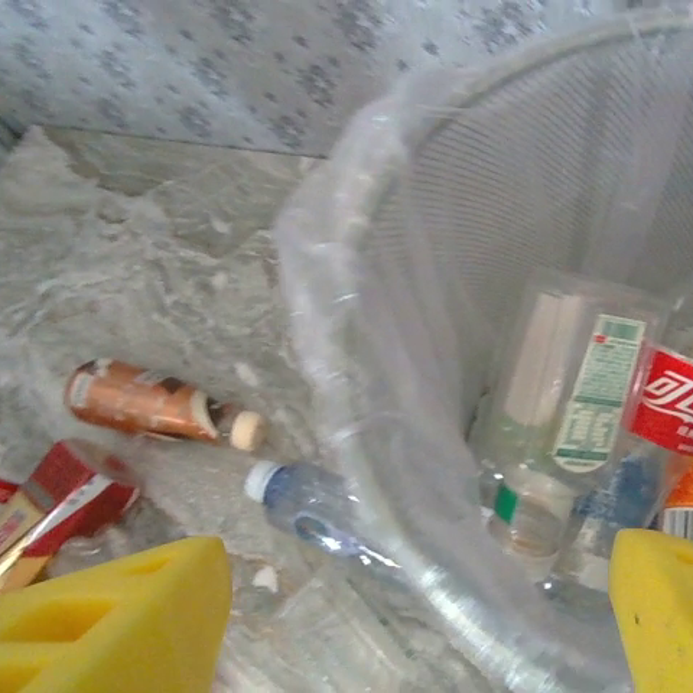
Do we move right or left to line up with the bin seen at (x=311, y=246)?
Left.
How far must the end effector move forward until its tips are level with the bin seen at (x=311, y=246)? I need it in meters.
Roughly 0.139 m.
